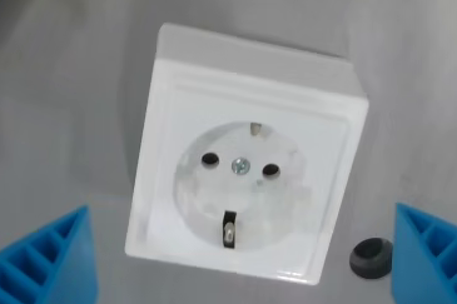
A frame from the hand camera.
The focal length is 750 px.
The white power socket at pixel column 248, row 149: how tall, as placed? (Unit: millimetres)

Around 51 mm.

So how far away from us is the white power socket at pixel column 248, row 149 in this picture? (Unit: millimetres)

Around 228 mm.

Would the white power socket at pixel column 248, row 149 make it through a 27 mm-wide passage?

No.

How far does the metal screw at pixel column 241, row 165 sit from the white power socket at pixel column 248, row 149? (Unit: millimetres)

Around 6 mm.

